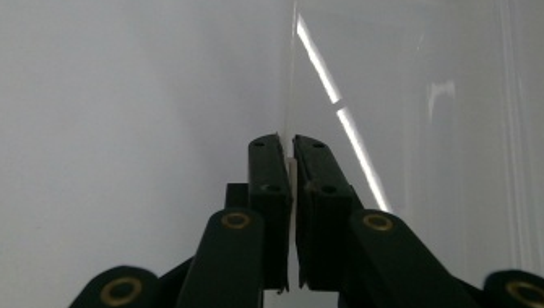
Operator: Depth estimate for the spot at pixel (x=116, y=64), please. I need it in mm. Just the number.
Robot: 145
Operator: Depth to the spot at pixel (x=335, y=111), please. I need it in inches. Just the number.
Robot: 4.4
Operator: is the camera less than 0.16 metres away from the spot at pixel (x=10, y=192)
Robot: Yes.
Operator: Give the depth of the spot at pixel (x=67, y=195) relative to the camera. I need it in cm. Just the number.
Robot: 12.9
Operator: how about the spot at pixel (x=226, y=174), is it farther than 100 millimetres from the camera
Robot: Yes.
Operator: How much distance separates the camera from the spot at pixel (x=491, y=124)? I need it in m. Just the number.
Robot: 0.124
